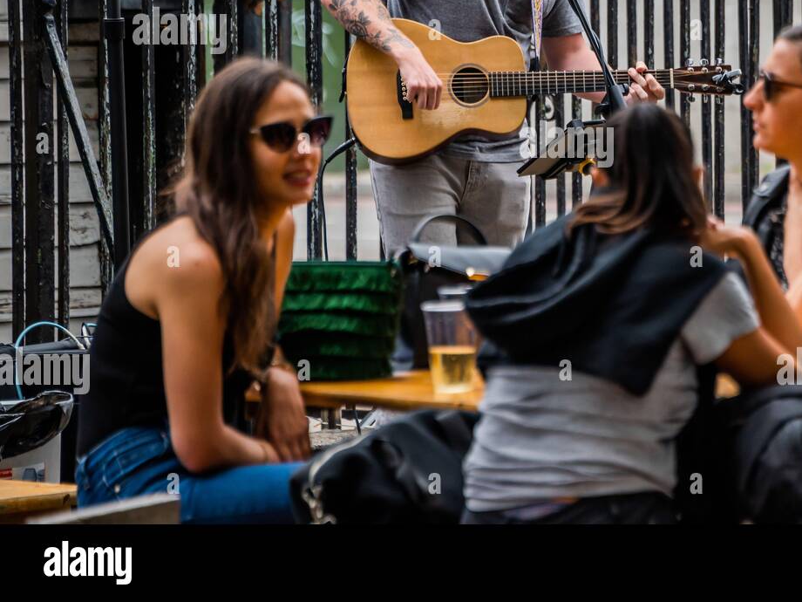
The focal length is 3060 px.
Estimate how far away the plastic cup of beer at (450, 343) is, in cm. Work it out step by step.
Edge pixels: (446, 300), (458, 395)
Real span ≈ 20.6 cm
Span in the image = √((458 − 446)² + (395 − 300)²) = 96 px
Distance = focal length × real span ÷ span in the image = 3060 × 20.6 ÷ 96 = 656.6 cm
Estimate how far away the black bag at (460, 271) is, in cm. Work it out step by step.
Edge pixels: (485, 240), (394, 367)
Real span ≈ 37.2 cm
Span in the image = √((485 − 394)² + (367 − 240)²) = 156 px
Distance = focal length × real span ÷ span in the image = 3060 × 37.2 ÷ 156 = 729.7 cm
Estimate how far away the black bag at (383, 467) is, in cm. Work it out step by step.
Edge pixels: (291, 480), (463, 480)
Real span ≈ 34.2 cm
Span in the image = 463 − 291 = 172 px
Distance = focal length × real span ÷ span in the image = 3060 × 34.2 ÷ 172 = 608.4 cm
